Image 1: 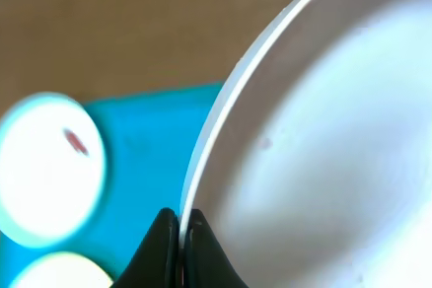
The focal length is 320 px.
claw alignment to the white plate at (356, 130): 61 millimetres right, then 18 millimetres up
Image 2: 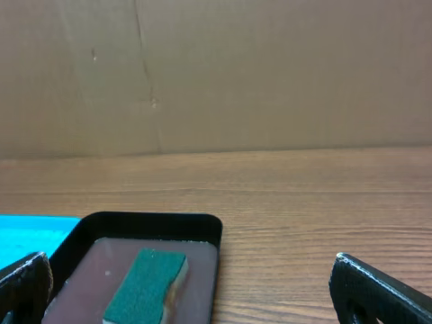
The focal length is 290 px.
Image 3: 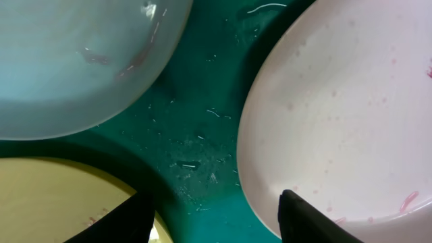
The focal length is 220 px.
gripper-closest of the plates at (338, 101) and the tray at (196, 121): The tray
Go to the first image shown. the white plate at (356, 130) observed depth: 109 millimetres
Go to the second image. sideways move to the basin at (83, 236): 138 millimetres left
